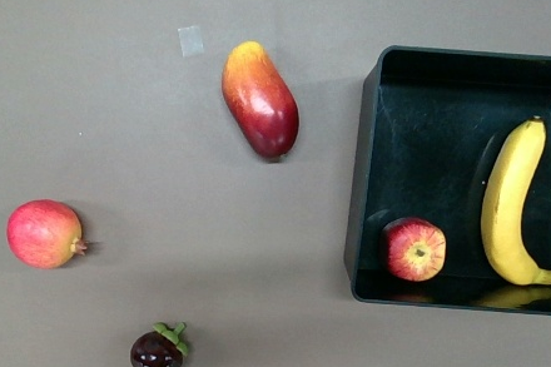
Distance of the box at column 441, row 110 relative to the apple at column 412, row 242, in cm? 15.6 cm
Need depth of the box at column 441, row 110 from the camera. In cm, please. 53.6 cm
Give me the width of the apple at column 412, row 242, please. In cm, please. 6.5 cm
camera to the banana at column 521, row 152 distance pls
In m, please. 0.510 m
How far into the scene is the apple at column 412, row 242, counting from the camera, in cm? 50.6 cm
